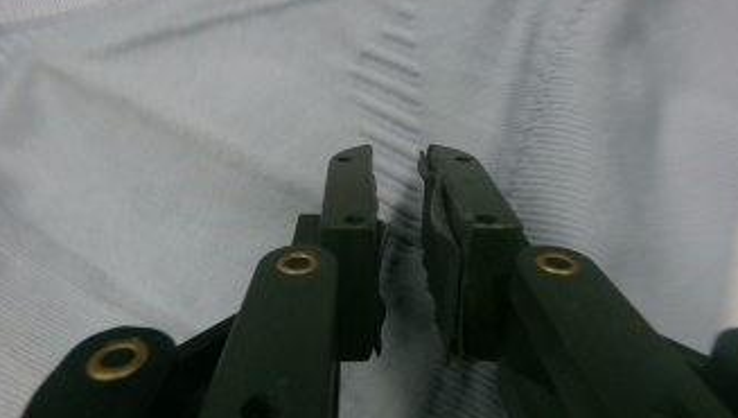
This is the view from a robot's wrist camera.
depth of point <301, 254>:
7.6 cm.
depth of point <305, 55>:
12.5 cm.
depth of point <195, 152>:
12.0 cm.
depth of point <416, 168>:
10.1 cm.
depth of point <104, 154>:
12.5 cm.
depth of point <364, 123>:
11.7 cm.
